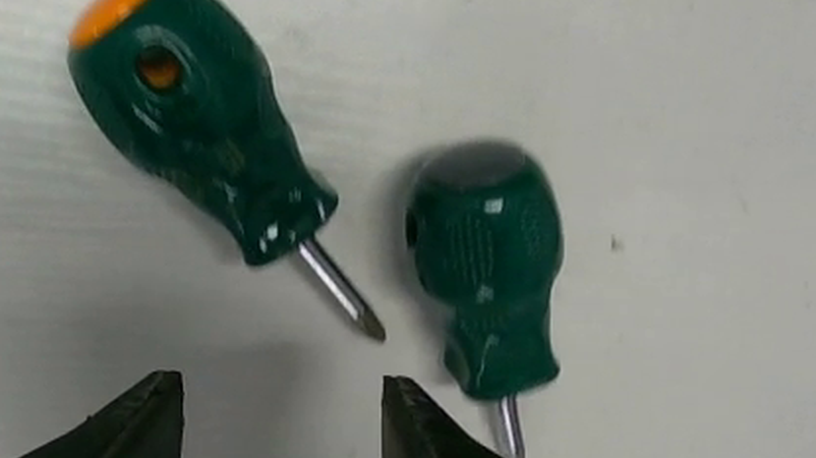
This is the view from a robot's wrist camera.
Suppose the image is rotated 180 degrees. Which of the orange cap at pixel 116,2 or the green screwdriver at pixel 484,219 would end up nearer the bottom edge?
The orange cap.

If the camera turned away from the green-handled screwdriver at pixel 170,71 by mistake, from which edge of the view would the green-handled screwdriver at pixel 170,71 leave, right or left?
Left.

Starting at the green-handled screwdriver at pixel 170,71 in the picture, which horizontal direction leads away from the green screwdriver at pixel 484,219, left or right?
Left.

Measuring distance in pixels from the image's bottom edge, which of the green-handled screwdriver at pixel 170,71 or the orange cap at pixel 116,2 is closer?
The green-handled screwdriver.

